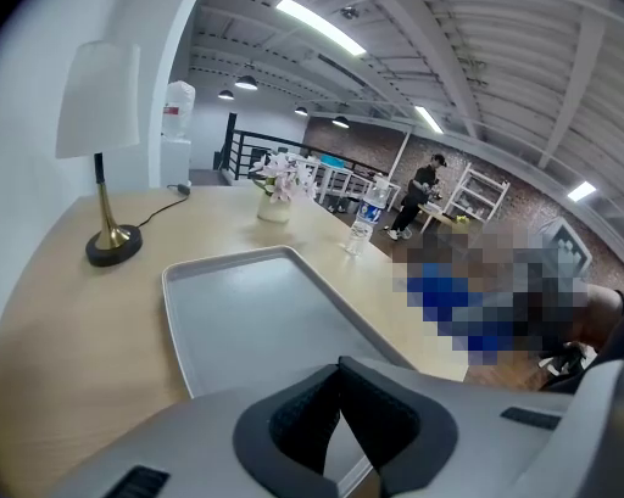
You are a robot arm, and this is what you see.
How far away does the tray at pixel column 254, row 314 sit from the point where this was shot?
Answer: About 27.2cm
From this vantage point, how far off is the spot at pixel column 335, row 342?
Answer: About 26.0cm
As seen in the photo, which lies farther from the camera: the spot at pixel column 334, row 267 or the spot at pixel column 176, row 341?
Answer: The spot at pixel column 334, row 267
